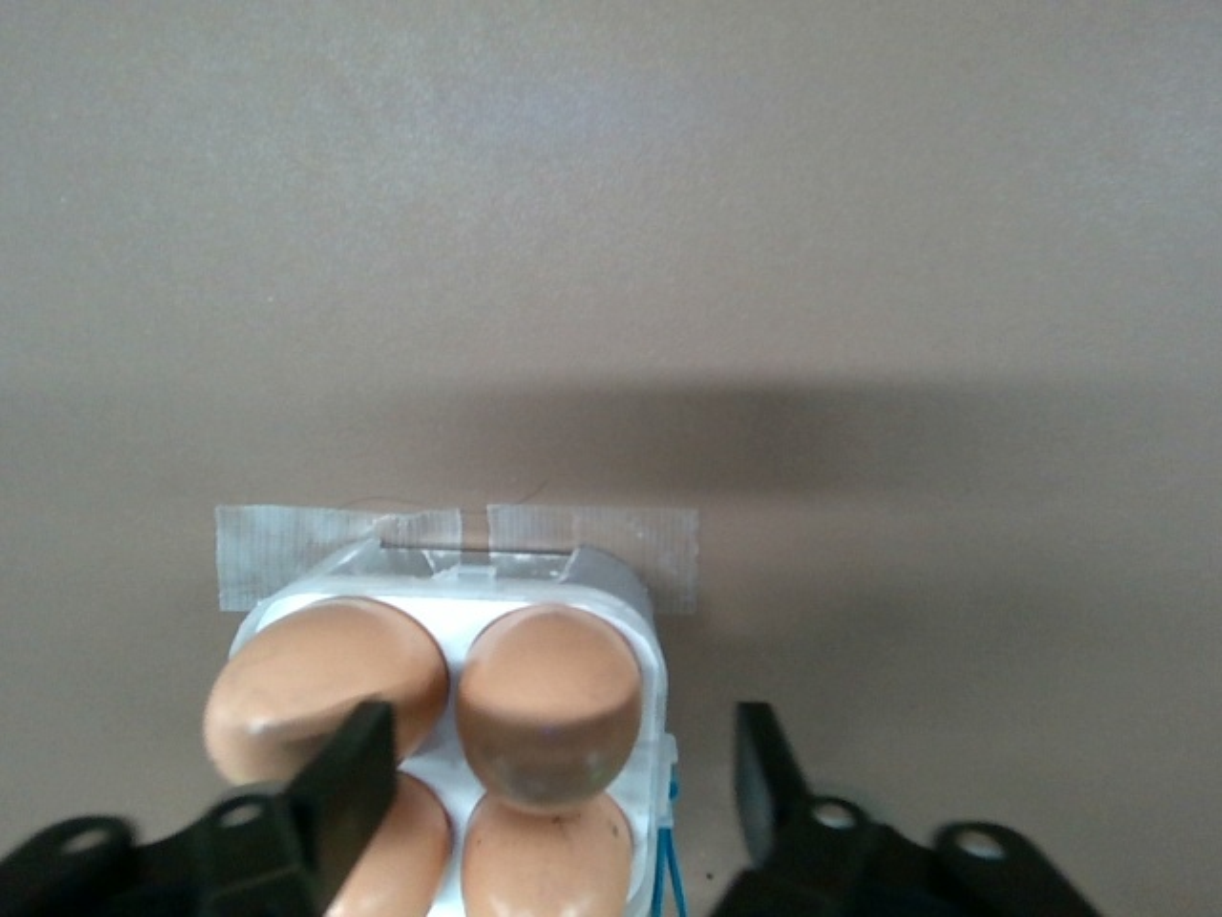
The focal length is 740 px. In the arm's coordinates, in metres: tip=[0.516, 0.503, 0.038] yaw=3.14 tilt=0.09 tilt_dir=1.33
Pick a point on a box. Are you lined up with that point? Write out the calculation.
Box: pixel (461, 734)
Where the gripper would land: (567, 730)
Error right in the picture ≈ -0.024 m
Error up in the picture ≈ 0.000 m
Picture right, in the arm's axes = (cos(yaw), sin(yaw)) = (cos(3.14), sin(3.14)) = (-1.000, 0.002)
Picture up, in the arm's axes = (-sin(yaw), cos(yaw)) = (-0.002, -1.000)
Move = error right × picture right + error up × picture up = -0.024 × (-1.000, 0.002) + 0.000 × (-0.002, -1.000) = (0.024, 0.000) m
Target = tip + move = (0.516, 0.503) + (0.024, 0.000) = (0.540, 0.503) m
Length of the move = √(0.024² + 0.000²) = 0.024 m
Lined up (within 0.02 m)? 0.024 ≥ 0.02, so no
